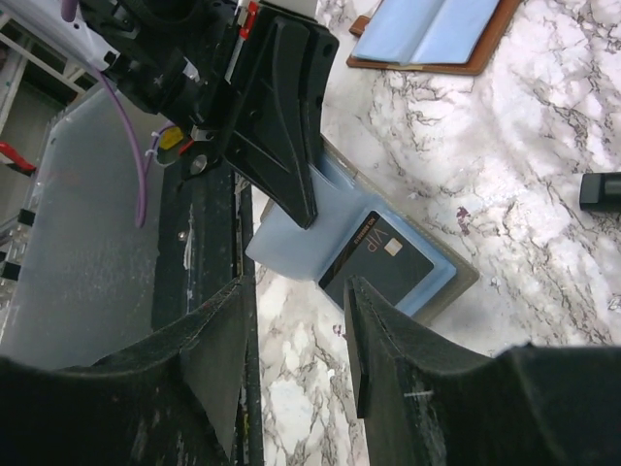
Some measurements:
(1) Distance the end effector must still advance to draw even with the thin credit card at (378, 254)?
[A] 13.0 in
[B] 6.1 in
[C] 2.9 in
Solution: C
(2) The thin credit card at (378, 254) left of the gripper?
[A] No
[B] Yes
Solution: A
